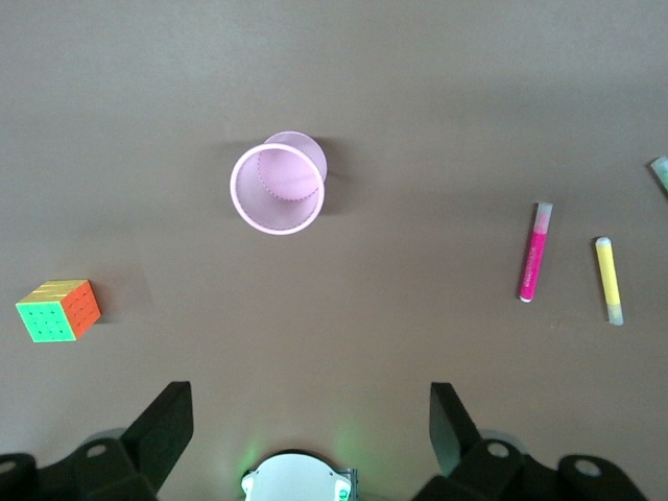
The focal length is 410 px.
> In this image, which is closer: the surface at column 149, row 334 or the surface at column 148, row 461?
surface at column 148, row 461
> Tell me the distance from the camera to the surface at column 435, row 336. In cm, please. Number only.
56.5
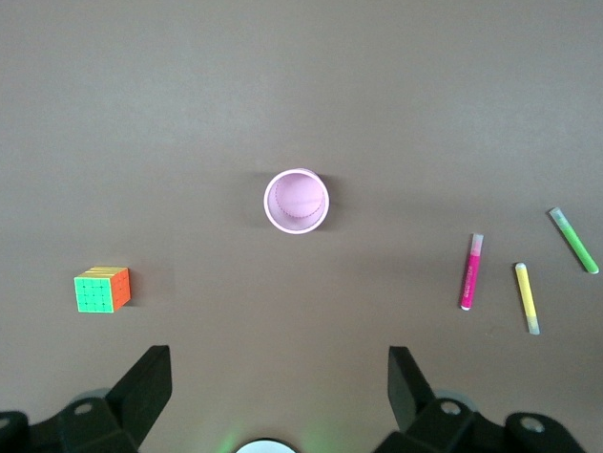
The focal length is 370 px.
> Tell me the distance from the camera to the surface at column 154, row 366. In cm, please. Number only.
13.3
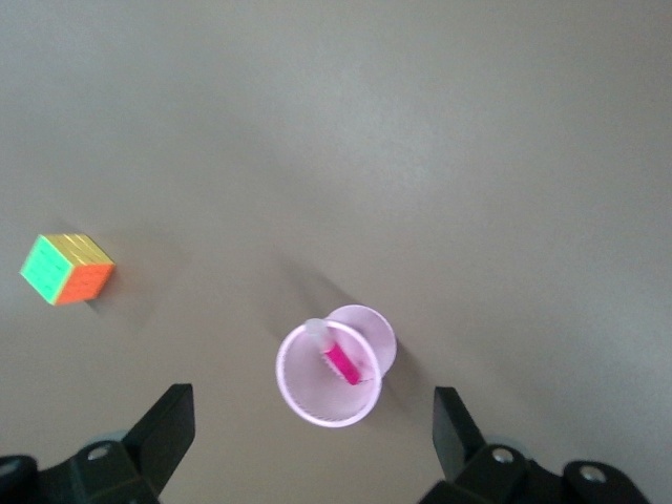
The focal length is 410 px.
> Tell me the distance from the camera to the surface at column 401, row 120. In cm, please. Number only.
40.0
